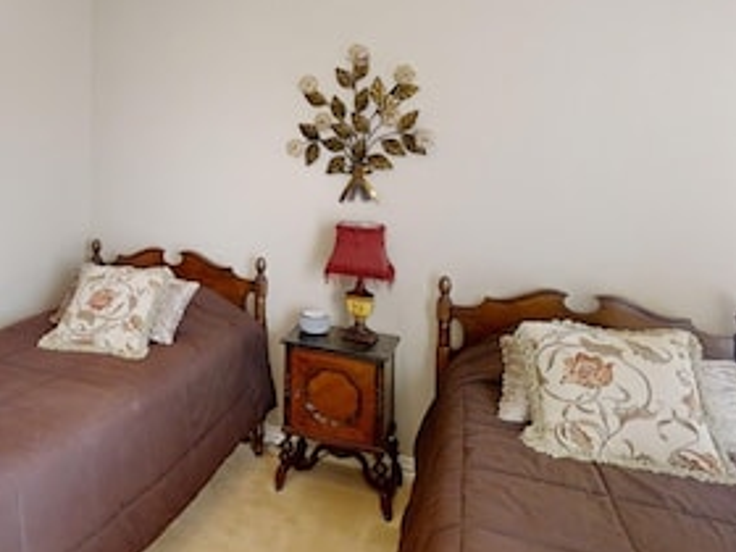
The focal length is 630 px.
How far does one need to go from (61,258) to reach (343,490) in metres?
1.89

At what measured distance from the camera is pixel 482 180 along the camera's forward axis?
3.01m

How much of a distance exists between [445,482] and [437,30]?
6.50 feet

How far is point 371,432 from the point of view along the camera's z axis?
2.85 m

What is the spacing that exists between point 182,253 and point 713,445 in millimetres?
2361

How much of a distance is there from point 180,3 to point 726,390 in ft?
9.47

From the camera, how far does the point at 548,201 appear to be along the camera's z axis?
2974 millimetres

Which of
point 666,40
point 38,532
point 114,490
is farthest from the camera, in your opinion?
point 666,40

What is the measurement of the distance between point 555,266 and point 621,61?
34.5 inches

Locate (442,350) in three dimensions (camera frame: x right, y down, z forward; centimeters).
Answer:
(28, 31, 301)

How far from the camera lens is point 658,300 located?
2.94 m

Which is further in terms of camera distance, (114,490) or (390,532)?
(390,532)

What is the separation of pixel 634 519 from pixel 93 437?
4.88ft

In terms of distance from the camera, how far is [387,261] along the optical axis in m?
3.04

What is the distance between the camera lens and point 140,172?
3.38 metres

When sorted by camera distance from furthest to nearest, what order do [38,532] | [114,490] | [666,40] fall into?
[666,40] > [114,490] > [38,532]

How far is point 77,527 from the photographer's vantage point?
1844 mm

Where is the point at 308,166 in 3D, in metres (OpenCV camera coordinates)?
(-0.32, -0.55, 3.17)

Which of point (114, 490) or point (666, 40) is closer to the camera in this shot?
point (114, 490)

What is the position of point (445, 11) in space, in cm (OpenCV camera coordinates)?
(32, -121, 294)

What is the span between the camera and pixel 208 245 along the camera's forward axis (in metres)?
3.34

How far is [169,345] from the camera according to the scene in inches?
107

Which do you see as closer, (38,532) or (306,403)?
(38,532)
